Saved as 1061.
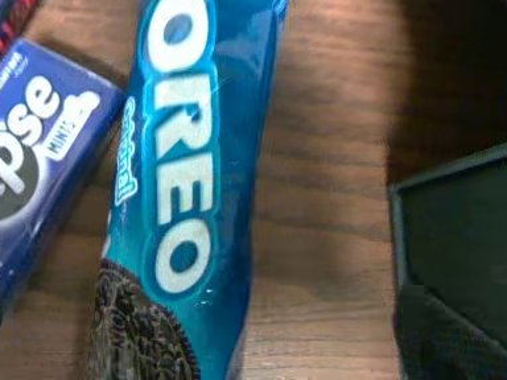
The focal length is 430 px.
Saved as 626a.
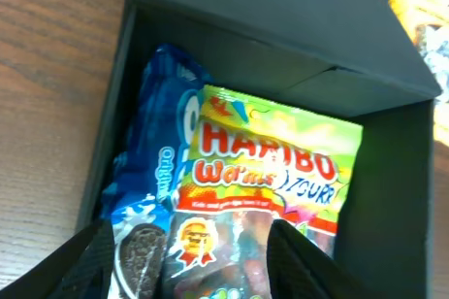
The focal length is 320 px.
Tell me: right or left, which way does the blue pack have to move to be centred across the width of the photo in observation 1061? right
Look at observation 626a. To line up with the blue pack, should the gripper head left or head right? left
